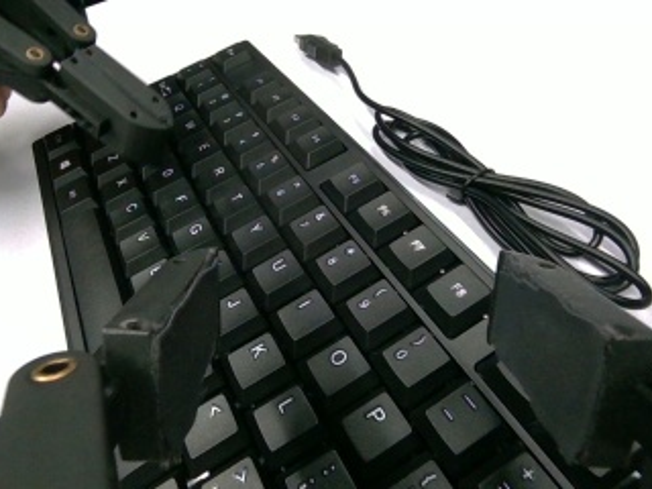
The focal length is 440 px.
From the camera, how far is the spot at pixel 333,172? (Unit: cm) Reply in plain English. Answer: Its depth is about 17.2 cm.
From the camera, how far is the spot at pixel 102,267? (Unit: cm) Reply in plain English. Answer: Its depth is about 16.1 cm.
From the camera, how far is the spot at pixel 304,196? (Unit: cm) Reply in plain English. Answer: Its depth is about 16.2 cm.
From the camera, how far is the spot at pixel 294,119? (Unit: cm) Reply in plain English. Answer: Its depth is about 19.2 cm.
From the camera, how far is the spot at pixel 111,88? (Unit: cm) Reply in plain English. Answer: Its depth is about 15.6 cm.
From the camera, how far is the spot at pixel 557,255? (Unit: cm) Reply in plain English. Answer: Its depth is about 14.2 cm.
How much distance lies between the spot at pixel 102,267 and the spot at pixel 304,196, point to point? (Unit: cm) Reply in plain English. Answer: That's roughly 7.9 cm.
From where this photo was taken, how far away is the spot at pixel 174,280? (Unit: cm) Reply in plain English. Answer: About 7.7 cm.
